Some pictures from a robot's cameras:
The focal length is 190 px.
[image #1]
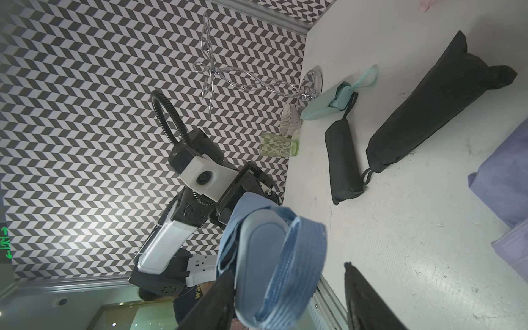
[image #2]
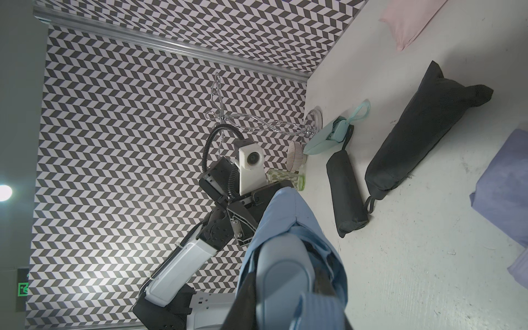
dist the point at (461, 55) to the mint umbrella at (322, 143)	305 millimetres
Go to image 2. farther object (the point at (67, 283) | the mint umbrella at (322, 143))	The point at (67, 283)
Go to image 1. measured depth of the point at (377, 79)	361 millimetres
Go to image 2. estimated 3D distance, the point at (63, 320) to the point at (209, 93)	941 millimetres
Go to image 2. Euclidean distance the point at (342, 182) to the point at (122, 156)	760 millimetres
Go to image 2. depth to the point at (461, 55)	231 millimetres
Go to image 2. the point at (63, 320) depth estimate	666 millimetres
